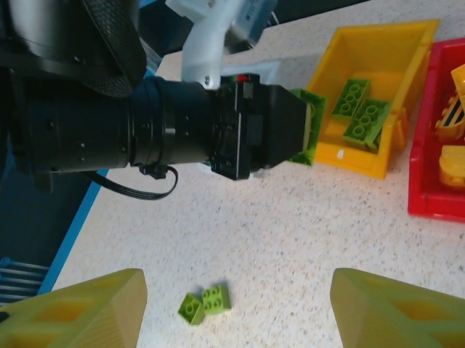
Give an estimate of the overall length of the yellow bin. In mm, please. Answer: 181
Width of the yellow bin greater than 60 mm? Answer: Yes.
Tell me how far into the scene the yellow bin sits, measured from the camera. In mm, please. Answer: 371
